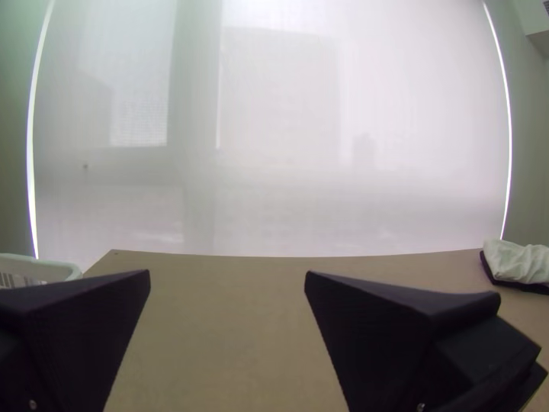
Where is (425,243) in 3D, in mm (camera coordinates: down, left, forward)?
(123, -530, 796)

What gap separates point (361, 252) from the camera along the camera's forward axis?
0.751m

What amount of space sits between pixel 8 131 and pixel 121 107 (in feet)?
1.538

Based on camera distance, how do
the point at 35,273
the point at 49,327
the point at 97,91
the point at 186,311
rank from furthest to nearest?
the point at 97,91 > the point at 35,273 > the point at 186,311 > the point at 49,327

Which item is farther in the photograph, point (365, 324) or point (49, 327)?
point (365, 324)

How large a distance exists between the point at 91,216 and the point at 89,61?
450 mm

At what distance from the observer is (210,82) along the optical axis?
0.591 m

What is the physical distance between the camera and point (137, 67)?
0.547m

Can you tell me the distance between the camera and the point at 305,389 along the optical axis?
7.63 inches

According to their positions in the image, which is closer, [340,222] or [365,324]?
[365,324]

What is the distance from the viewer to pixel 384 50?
648mm

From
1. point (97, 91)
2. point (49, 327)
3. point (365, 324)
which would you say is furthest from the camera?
point (97, 91)

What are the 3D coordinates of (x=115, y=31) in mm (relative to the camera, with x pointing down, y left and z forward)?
(-495, 410, 509)

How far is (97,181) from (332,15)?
81.5 cm

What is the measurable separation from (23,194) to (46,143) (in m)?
0.208

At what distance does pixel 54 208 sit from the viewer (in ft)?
1.884

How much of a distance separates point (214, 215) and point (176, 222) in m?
0.102

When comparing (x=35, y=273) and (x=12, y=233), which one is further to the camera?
(x=12, y=233)

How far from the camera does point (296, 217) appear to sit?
2.279 ft

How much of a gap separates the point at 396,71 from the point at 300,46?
30.9 cm

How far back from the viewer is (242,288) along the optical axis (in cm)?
36.2

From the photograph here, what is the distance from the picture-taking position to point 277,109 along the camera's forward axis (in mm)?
633

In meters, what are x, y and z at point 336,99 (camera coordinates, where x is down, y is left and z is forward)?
(-0.281, -0.175, 0.653)
